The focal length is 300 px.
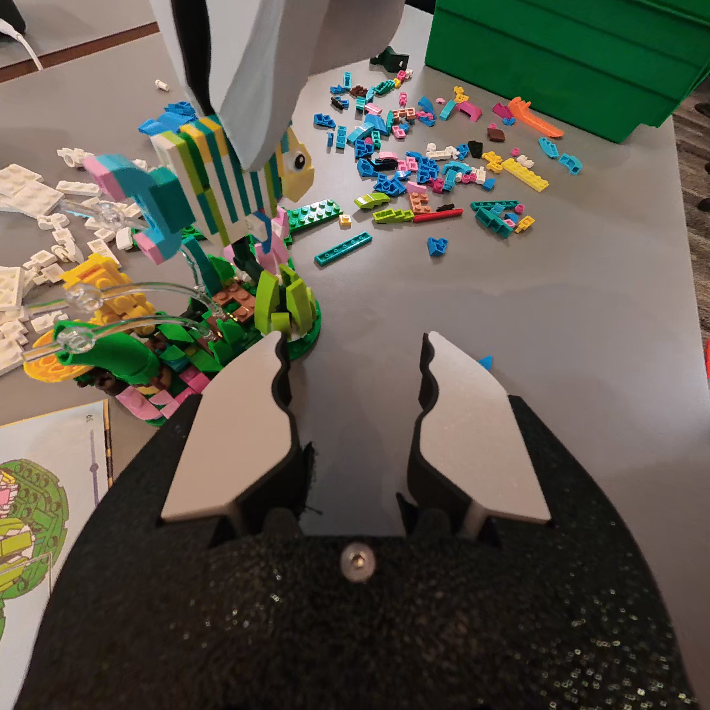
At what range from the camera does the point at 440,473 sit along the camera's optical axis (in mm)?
68

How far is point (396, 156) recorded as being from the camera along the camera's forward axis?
0.280 meters

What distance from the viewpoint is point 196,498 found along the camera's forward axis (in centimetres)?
6.2

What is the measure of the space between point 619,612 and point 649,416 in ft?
0.656

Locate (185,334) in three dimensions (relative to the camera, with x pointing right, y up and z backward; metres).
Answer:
(-0.078, 0.010, -0.136)

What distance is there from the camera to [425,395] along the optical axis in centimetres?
10.4

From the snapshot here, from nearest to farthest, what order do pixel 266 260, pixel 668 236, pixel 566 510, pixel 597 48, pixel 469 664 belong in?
1. pixel 469 664
2. pixel 566 510
3. pixel 266 260
4. pixel 668 236
5. pixel 597 48

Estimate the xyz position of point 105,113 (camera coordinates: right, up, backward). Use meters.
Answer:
(-0.202, 0.196, -0.242)

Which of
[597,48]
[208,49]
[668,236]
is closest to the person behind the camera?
[208,49]

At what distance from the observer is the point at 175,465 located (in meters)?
0.069

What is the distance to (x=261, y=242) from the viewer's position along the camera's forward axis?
0.130m

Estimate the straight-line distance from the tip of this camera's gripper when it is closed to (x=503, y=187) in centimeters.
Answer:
24.7

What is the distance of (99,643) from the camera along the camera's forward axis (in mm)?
43

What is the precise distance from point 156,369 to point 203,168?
0.266 ft

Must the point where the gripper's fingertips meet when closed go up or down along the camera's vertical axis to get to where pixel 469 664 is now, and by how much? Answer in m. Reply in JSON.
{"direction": "down", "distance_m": 0.051}

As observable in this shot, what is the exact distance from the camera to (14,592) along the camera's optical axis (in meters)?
0.108

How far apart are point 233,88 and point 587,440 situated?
0.227m

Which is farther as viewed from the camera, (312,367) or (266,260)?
(312,367)

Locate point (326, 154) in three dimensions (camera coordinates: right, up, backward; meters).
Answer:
(-0.025, 0.178, -0.264)

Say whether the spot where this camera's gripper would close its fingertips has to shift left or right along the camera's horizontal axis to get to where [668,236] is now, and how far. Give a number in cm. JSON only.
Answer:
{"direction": "right", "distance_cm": 30.1}

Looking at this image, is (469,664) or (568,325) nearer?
(469,664)

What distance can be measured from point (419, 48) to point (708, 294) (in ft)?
6.176

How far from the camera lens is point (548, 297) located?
22.4 centimetres

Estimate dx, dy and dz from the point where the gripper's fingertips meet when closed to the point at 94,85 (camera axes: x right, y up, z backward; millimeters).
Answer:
(-224, 223, -113)

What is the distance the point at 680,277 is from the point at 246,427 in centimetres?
37.1

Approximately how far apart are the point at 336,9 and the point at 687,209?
2.606m

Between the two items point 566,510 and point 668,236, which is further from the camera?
point 668,236
